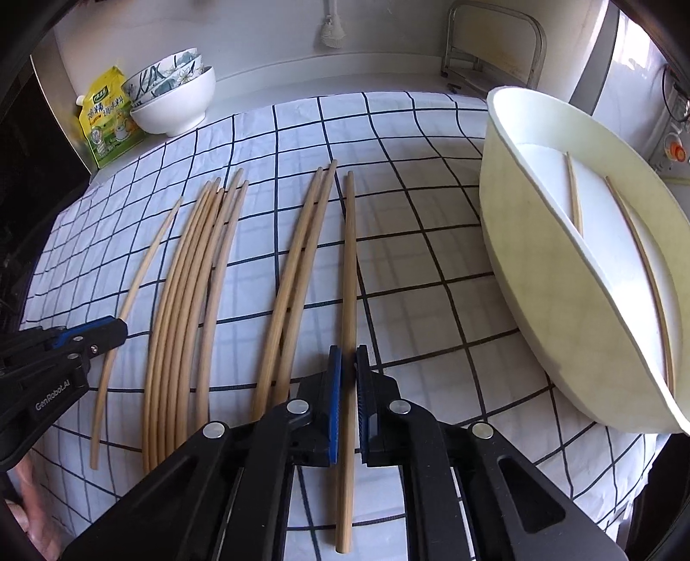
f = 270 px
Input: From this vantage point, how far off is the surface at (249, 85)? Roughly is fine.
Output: I'd say 31 cm.
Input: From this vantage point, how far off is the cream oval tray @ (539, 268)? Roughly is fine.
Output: I'd say 8 cm.
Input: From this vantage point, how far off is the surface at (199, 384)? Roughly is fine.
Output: I'd say 12 cm.
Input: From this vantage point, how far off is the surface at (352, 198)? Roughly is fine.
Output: I'd say 18 cm.
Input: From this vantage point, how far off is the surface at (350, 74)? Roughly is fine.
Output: I'd say 33 cm.
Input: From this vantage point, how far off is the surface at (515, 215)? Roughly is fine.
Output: I'd say 9 cm.
